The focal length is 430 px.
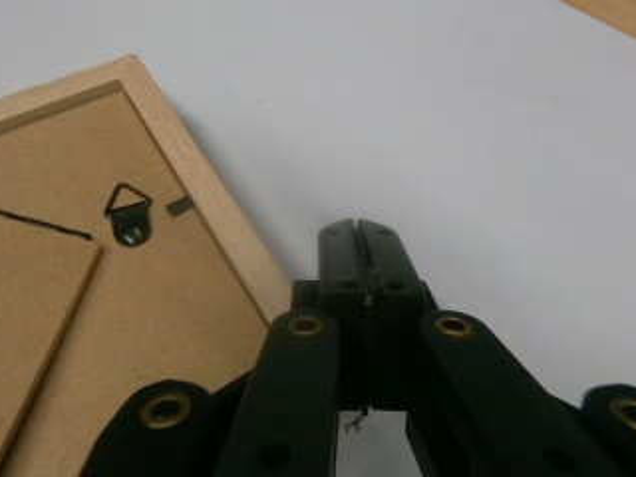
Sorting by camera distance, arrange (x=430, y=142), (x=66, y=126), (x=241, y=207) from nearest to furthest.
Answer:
(x=66, y=126), (x=241, y=207), (x=430, y=142)

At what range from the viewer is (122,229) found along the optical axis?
11.2 centimetres

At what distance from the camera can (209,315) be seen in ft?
0.342

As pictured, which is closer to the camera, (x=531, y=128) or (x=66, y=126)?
(x=66, y=126)

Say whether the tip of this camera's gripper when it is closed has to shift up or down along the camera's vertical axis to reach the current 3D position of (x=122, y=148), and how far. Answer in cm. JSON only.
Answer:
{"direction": "up", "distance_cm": 3.3}

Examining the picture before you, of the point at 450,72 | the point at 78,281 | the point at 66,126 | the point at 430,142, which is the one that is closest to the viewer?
the point at 78,281

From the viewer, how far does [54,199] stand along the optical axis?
0.376 feet

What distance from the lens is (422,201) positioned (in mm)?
158

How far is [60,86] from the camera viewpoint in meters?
0.131

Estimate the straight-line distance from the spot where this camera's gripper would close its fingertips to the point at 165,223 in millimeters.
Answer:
49

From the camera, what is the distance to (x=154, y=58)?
7.19 inches

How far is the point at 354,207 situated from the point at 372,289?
8.1cm

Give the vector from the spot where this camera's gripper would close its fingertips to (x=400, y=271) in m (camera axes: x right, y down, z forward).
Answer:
(0.008, 0.000, -0.033)

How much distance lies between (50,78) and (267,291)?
0.458ft

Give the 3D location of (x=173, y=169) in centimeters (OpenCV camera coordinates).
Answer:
(-4.1, -1.9, 12.2)

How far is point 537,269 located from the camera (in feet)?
0.486

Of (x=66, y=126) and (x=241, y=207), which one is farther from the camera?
(x=241, y=207)

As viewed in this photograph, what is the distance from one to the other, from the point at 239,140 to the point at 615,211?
0.144 metres

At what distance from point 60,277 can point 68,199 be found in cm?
2.3

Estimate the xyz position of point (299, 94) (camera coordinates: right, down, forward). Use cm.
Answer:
(-0.8, -6.0, 17.9)

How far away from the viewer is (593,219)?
16.0 cm

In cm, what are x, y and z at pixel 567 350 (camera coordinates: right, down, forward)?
(7.8, 3.5, 13.5)

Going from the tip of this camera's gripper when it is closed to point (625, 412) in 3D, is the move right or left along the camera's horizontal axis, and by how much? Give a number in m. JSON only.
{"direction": "right", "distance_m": 0.031}

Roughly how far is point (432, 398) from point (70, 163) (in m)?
0.114

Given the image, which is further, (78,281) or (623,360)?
(623,360)

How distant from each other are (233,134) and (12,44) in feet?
0.350

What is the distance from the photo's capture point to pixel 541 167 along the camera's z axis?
0.170 meters
